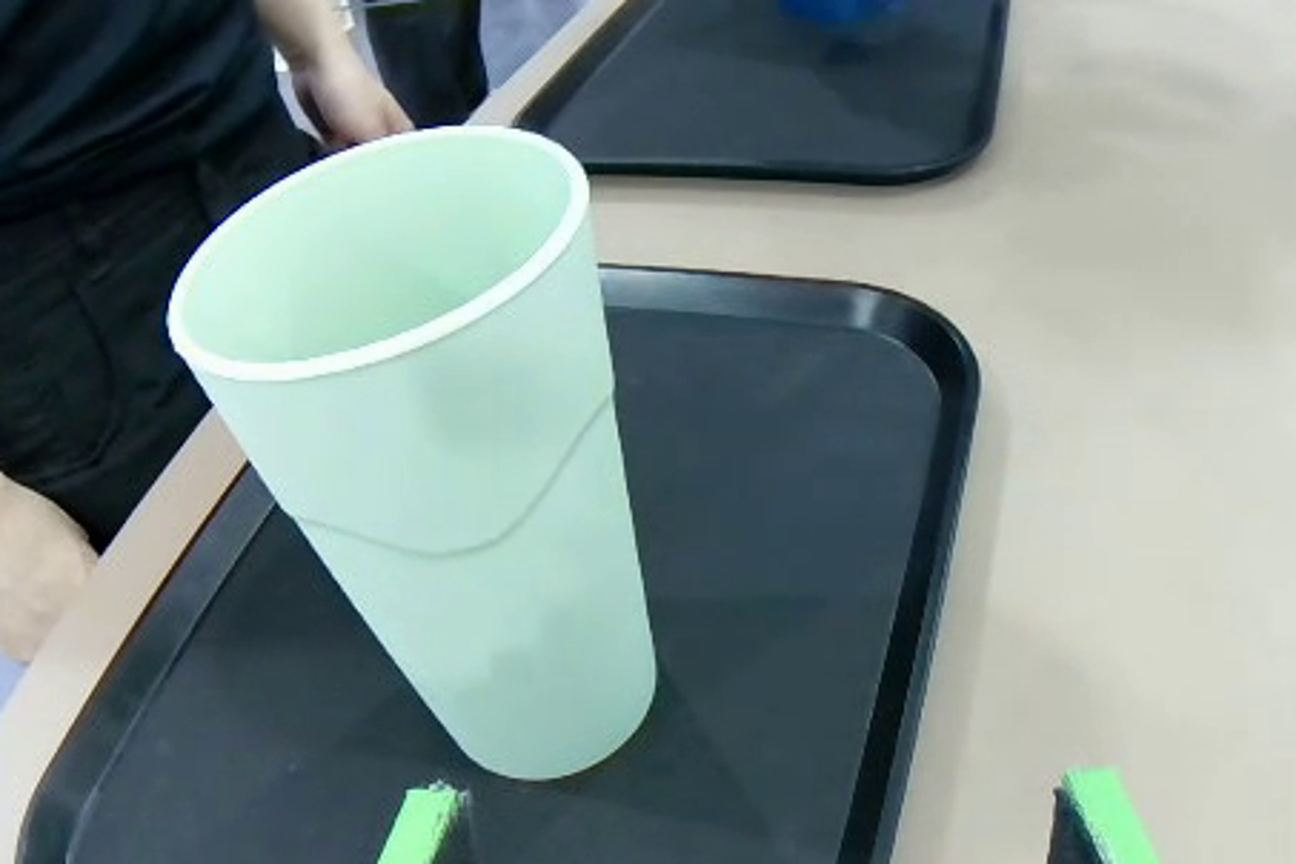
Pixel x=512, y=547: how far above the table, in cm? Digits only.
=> 10.7
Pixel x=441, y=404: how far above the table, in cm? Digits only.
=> 15.1
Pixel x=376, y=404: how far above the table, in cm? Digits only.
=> 15.6
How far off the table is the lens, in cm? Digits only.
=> 25.9
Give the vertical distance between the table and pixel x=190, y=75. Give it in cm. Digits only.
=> 11.0
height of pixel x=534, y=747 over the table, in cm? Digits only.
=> 2.3
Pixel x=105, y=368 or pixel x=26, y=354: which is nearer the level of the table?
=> pixel x=105, y=368
